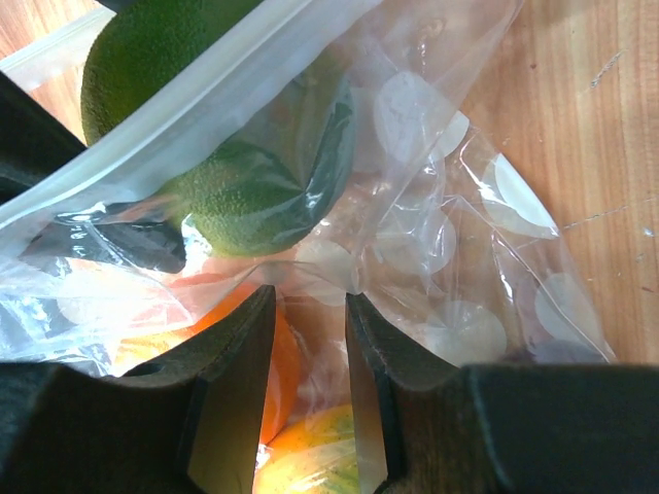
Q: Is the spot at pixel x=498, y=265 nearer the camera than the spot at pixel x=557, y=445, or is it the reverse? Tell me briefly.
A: The spot at pixel x=557, y=445, I think.
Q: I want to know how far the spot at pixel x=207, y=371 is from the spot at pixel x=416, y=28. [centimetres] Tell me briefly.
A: My estimate is 11.5 cm.
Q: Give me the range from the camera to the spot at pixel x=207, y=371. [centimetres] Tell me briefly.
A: About 7.3 cm.
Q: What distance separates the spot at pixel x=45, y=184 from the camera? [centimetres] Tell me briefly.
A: 7.4 cm or so.
